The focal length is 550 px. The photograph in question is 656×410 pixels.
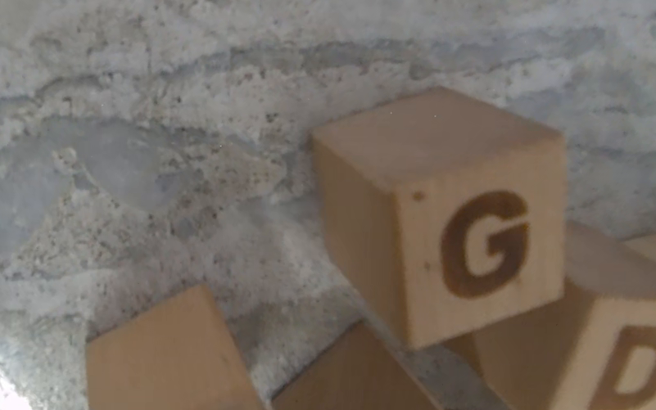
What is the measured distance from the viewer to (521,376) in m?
0.13

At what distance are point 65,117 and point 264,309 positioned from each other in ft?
0.20

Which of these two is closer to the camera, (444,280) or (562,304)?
(444,280)

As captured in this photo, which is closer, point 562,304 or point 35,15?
point 35,15

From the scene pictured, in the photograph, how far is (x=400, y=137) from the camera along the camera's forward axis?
107 mm

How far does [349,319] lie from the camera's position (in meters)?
0.14

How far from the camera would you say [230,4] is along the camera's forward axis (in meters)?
0.10

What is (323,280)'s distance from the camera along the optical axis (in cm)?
13.2

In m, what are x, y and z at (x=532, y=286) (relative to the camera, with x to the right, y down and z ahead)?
(0.032, 0.012, 0.112)

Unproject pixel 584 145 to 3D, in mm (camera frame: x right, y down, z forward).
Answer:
(53, -14, 148)

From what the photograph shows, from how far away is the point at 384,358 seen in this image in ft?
0.43

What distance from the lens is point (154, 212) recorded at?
10.7cm

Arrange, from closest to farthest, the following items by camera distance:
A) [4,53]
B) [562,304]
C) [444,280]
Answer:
[4,53]
[444,280]
[562,304]

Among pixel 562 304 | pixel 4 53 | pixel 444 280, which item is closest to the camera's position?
pixel 4 53

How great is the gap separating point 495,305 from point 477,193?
2.1cm

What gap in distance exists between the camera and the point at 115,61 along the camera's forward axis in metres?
0.09

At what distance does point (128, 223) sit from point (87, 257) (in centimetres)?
1.1

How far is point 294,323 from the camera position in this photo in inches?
5.25

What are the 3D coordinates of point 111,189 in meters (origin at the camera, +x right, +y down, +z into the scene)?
(-0.041, -0.002, 0.101)

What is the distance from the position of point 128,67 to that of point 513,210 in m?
0.07

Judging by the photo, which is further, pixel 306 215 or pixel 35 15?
pixel 306 215

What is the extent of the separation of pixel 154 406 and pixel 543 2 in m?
0.11
